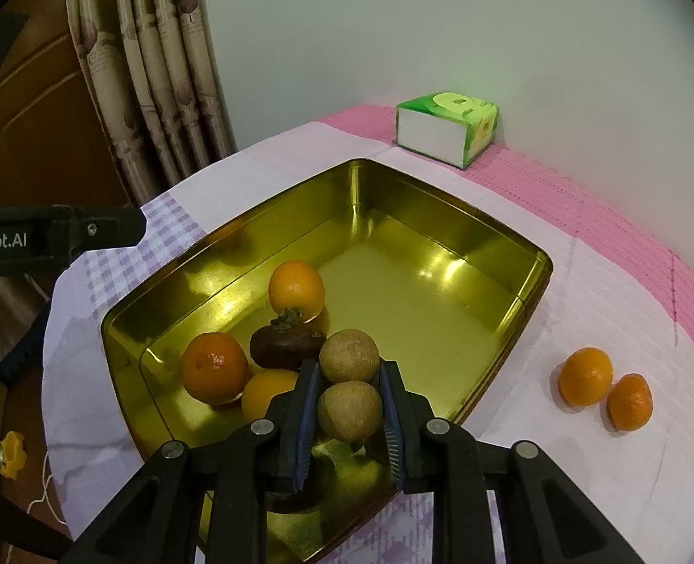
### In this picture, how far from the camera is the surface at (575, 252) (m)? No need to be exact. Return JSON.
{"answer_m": 0.22}

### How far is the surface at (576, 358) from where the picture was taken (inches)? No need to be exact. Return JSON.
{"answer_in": 5}

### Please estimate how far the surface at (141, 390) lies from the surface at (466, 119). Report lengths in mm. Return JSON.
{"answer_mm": 378}

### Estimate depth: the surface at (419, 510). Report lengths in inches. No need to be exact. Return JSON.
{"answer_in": 4}

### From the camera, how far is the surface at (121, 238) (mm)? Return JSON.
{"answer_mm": 103}

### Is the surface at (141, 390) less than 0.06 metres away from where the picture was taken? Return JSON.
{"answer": false}

